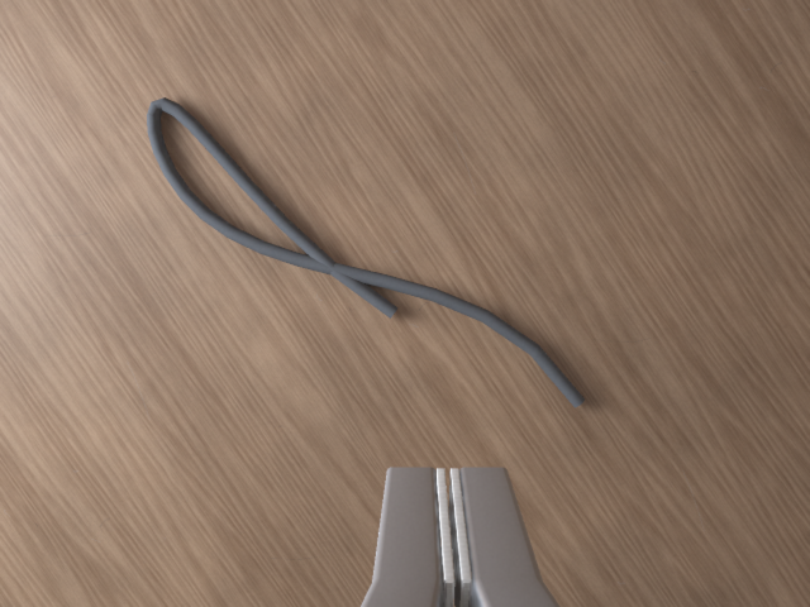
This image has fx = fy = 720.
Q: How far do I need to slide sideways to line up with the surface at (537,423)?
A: 4.8 centimeters to the right
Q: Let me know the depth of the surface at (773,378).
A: 29.5 centimeters
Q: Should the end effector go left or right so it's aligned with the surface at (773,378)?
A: Right
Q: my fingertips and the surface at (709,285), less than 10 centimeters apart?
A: No
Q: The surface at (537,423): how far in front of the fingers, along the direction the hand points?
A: 13.7 centimeters
